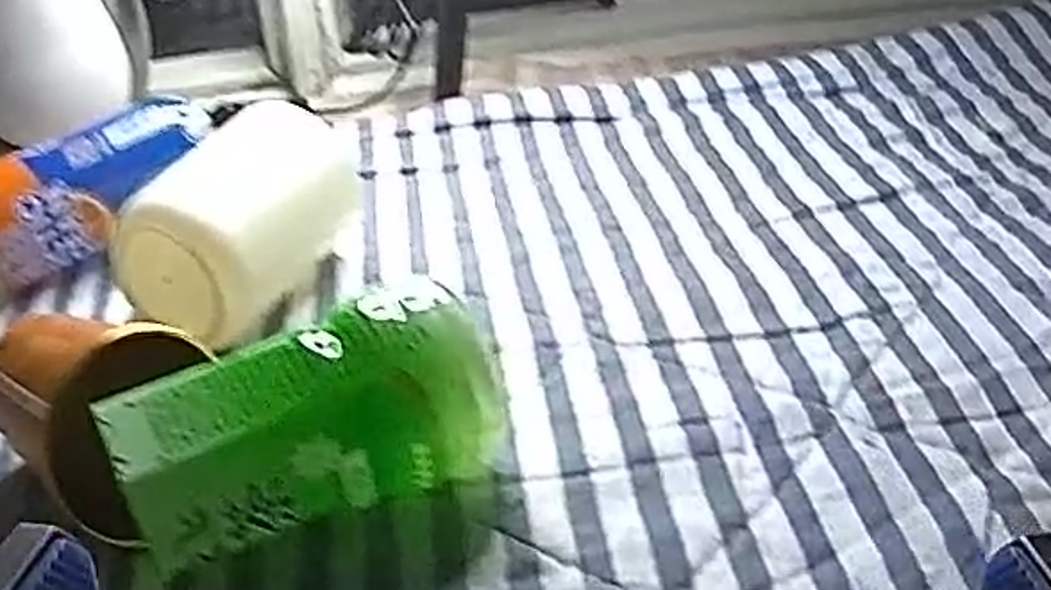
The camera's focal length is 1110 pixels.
Reading the picture like a line of English text, which of the brown paper cup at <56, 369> or the green bottle at <383, 401> would you reach first?
[A] the brown paper cup
[B] the green bottle
[A] the brown paper cup
If the green bottle at <383, 401> and the brown paper cup swapped places, would the green bottle at <383, 401> end up farther right in the picture?
[A] yes
[B] no
[B] no
